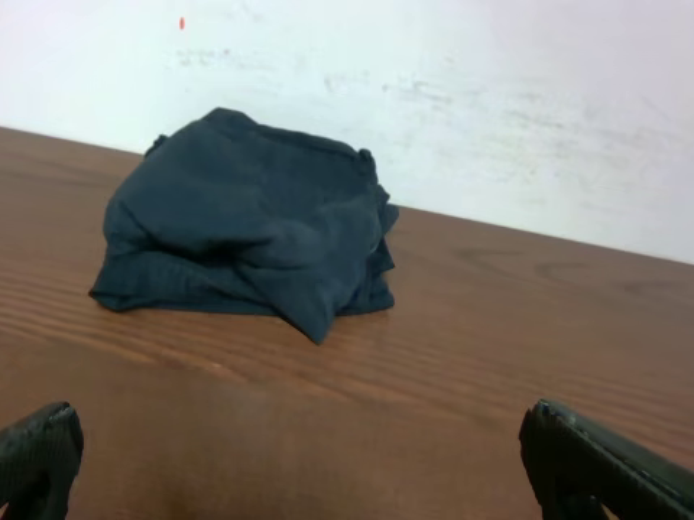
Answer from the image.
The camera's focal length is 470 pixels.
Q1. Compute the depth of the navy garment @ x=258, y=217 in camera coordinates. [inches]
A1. 14 in.

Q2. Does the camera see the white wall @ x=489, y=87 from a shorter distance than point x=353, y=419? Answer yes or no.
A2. No.

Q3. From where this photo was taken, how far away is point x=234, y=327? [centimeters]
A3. 35 cm.

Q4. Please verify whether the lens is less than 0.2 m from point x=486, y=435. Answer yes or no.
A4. No.

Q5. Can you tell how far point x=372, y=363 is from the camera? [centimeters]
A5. 36 cm.

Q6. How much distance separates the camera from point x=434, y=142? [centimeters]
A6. 58 cm.

